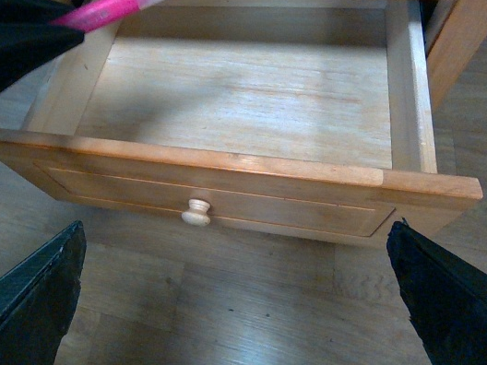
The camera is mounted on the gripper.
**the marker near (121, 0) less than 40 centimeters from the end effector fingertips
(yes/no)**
Yes

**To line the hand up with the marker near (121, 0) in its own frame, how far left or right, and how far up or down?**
Left: 5.7 centimeters and up: 3.6 centimeters

